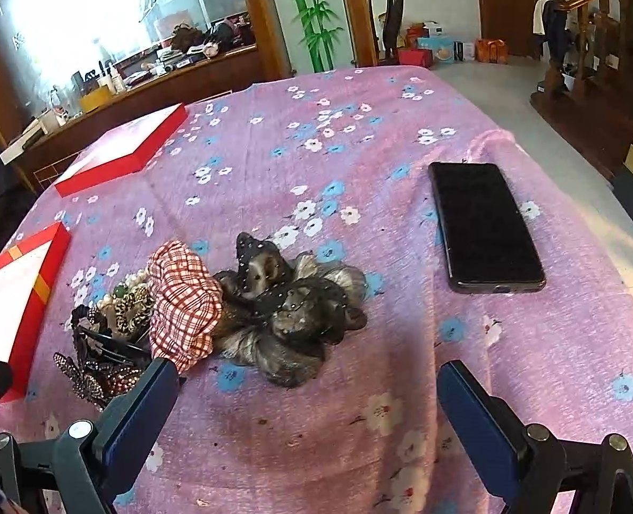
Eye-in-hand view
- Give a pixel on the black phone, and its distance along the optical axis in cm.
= [486, 226], 23.8 centimeters
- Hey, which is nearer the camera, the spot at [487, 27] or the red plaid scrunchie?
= red plaid scrunchie
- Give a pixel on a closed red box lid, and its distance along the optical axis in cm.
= [121, 152], 48.3 centimeters
